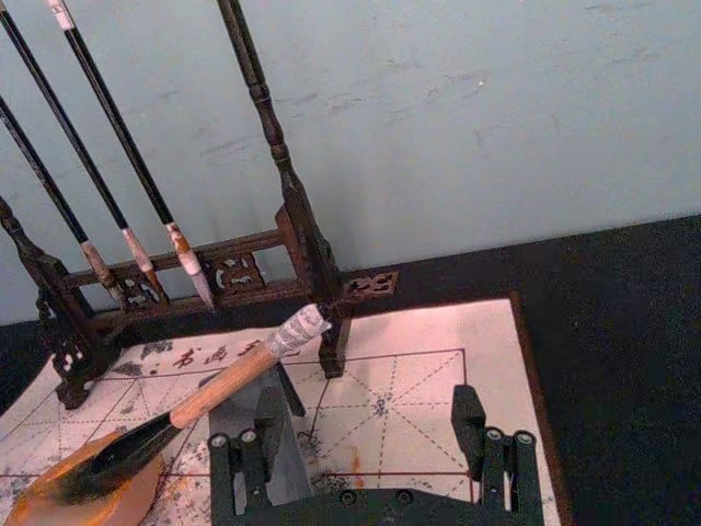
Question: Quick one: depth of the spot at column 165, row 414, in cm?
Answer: About 21.3 cm.

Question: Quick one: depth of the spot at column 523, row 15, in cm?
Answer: About 32.1 cm.

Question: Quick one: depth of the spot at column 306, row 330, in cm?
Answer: About 19.8 cm.

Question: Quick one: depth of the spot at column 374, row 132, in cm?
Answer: About 38.6 cm.

